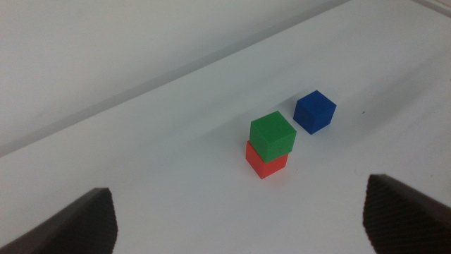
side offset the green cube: Right 6.5 cm.
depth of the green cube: 45.9 cm.
